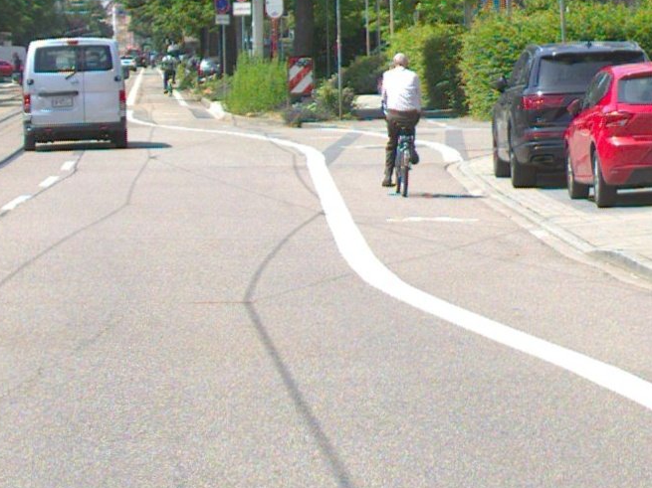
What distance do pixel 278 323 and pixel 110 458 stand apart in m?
6.35

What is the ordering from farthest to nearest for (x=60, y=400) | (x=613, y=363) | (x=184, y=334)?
(x=184, y=334) > (x=613, y=363) > (x=60, y=400)

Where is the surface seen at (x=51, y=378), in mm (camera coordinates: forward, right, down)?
(15778, -1264, 612)

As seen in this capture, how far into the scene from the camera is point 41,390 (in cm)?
1532

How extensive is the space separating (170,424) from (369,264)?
32.6 feet

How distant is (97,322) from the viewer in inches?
756

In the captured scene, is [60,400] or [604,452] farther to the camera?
[60,400]

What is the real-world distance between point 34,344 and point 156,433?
14.0 feet

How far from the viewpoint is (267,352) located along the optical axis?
17081 mm

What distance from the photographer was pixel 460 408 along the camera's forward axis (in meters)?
14.4

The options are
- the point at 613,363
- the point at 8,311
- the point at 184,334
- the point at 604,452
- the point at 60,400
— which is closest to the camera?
the point at 604,452

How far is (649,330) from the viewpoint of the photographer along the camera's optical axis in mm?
18370

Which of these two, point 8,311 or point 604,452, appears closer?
point 604,452

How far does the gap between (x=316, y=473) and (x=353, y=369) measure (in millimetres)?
4150

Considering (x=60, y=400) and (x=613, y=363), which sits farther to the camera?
(x=613, y=363)

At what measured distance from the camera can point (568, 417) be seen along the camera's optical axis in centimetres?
1396

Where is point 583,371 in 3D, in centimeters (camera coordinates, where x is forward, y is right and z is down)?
(1613, 122, 60)

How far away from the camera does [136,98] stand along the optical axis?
182 feet

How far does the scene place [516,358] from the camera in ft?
54.7

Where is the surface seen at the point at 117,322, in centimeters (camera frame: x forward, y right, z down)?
(1891, -115, 43)

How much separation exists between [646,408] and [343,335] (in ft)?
13.4

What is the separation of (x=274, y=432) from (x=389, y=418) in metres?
0.66

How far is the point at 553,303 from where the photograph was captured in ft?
66.2
